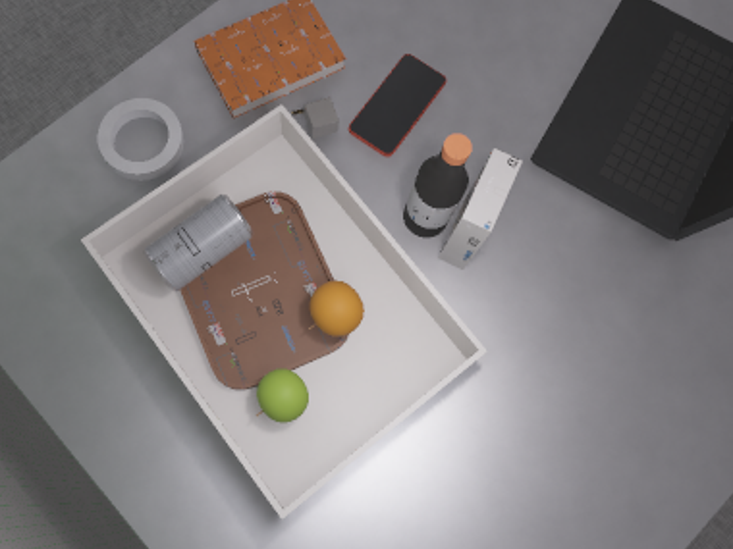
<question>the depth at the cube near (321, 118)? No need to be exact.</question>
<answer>Roughly 108 cm from the viewpoint.</answer>
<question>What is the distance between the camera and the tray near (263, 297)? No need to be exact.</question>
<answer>Somewhere near 105 cm.</answer>
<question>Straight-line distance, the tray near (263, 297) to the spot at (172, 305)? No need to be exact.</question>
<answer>It comes to 11 cm.</answer>
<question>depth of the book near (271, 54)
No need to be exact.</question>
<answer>About 111 cm from the camera.</answer>
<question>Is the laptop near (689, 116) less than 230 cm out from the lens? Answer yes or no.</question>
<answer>yes</answer>
